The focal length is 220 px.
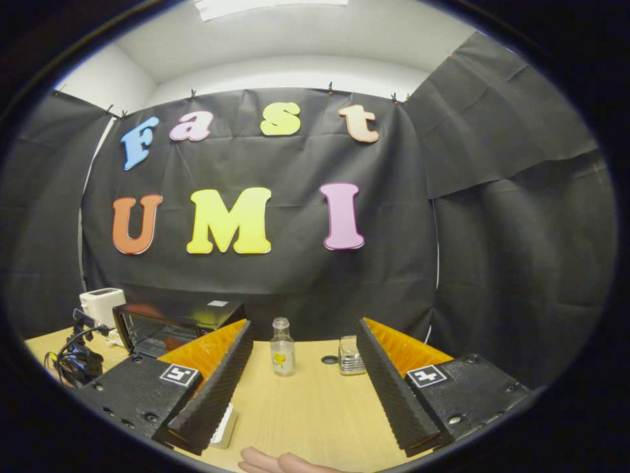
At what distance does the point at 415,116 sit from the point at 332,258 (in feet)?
3.115

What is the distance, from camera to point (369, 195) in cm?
83.1

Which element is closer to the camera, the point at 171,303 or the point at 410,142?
the point at 171,303

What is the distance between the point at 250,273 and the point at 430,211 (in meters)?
0.815

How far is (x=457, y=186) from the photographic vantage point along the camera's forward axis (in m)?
0.653

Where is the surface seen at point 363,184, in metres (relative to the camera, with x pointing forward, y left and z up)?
(0.841, -0.203, 0.247)

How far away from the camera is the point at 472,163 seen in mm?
558

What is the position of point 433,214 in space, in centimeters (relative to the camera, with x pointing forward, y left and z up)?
(82.3, -52.7, 11.2)

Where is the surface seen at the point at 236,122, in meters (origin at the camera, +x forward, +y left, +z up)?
(0.847, 0.378, 0.647)

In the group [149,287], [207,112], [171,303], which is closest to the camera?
[171,303]

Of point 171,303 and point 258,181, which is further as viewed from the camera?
point 258,181

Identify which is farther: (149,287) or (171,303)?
(149,287)

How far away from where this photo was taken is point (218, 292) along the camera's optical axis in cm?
73.7

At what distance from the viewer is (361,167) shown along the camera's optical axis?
859mm

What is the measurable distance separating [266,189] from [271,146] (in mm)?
246

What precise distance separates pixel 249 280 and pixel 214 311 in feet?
1.001

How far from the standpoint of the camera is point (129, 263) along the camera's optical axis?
66.9 centimetres

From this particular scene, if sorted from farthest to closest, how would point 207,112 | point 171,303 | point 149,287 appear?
point 207,112 → point 149,287 → point 171,303

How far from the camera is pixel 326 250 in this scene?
799 mm

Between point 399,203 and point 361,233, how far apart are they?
230mm

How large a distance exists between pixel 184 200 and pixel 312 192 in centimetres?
55.5

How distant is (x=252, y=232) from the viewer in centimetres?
79.3

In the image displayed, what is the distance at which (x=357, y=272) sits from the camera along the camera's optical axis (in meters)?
0.795
